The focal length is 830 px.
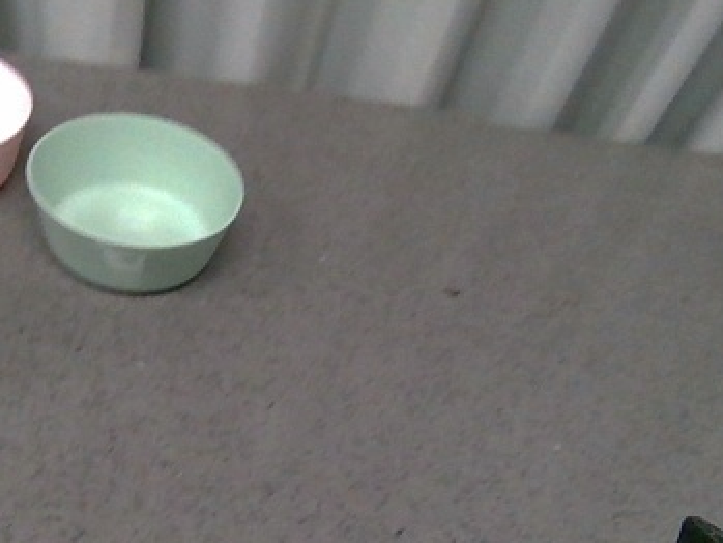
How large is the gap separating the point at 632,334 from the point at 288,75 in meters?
0.341

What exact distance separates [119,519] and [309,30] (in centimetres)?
46.2

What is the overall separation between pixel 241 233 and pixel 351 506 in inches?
7.89

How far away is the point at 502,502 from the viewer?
413 millimetres

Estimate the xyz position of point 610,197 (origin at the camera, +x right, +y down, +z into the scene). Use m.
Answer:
(0.192, -0.056, 0.687)

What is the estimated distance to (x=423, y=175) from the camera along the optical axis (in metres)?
0.631

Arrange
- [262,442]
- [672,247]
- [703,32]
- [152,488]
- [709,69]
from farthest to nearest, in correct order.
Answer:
[709,69]
[703,32]
[672,247]
[262,442]
[152,488]

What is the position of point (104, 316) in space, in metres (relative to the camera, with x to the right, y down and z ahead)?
(-0.136, 0.023, 0.425)

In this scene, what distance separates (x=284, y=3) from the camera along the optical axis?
0.640m

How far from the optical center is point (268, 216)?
0.535m

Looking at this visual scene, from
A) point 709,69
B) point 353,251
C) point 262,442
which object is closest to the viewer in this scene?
point 262,442

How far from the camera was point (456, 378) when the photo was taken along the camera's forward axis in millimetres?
472

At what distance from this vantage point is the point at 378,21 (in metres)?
0.685

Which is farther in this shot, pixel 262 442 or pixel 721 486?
pixel 721 486

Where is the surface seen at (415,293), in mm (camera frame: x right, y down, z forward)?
(32, 14, 520)

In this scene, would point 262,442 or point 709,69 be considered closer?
point 262,442

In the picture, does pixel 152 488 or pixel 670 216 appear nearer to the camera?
pixel 152 488

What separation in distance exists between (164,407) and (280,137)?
0.915ft

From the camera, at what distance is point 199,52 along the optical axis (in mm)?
661

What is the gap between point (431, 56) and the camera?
689mm

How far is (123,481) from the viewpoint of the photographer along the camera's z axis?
13.88 inches

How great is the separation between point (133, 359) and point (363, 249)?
0.183 m

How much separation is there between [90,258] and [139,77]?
0.253 metres
